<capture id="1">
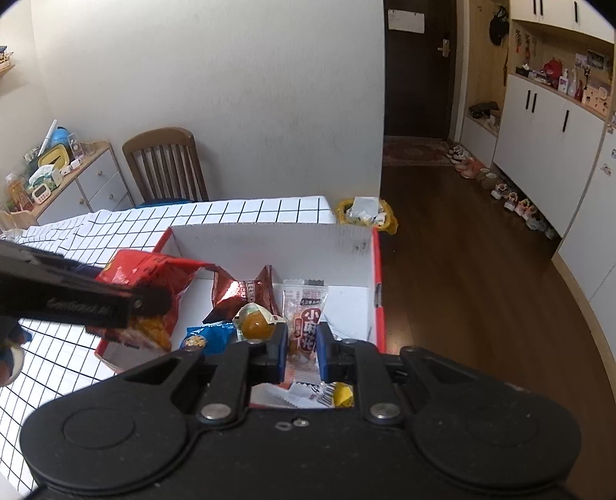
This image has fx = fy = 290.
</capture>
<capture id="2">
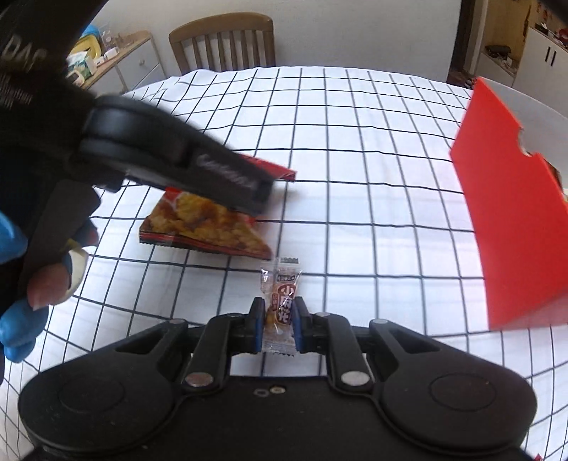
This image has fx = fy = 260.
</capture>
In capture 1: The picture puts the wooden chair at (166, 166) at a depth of 1.186 m.
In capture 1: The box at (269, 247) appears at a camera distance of 0.371 m.
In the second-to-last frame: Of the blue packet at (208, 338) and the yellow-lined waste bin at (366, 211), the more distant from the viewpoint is the yellow-lined waste bin.
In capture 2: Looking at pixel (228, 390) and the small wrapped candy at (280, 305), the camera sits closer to pixel (228, 390).
